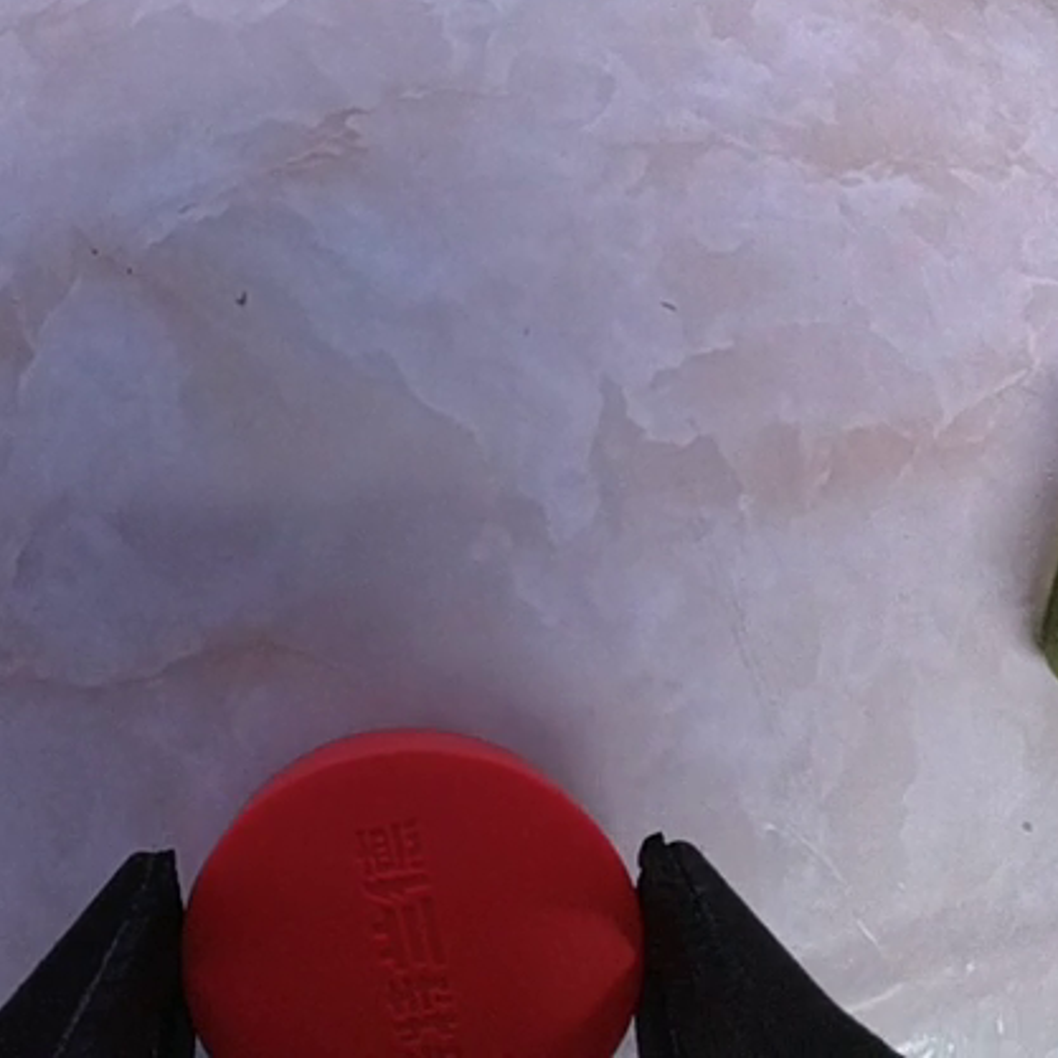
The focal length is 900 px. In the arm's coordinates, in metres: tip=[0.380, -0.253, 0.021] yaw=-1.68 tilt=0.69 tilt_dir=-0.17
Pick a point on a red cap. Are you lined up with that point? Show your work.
Red cap: pixel (409, 899)
Going straight down, the gripper lands at: (410, 894)
Offset right in the picture ≈ 0.000 m
Offset up in the picture ≈ 0.003 m
Picture right, in the arm's axes = (cos(yaw), sin(yaw)) = (cos(-1.68), sin(-1.68)) = (-0.109, -0.994)
Picture up, in the arm's axes = (-sin(yaw), cos(yaw)) = (0.994, -0.109)
Move = offset right × picture right + offset up × picture up = 0.000 × (-0.109, -0.994) + 0.003 × (0.994, -0.109) = (0.003, 0.000) m
Target = tip + move = (0.380, -0.253) + (0.003, 0.000) = (0.383, -0.253) m
Length of the move = √(0.003² + 0.000²) = 0.003 m
Lined up (within 0.02 m)? 0.003 < 0.02, so yes
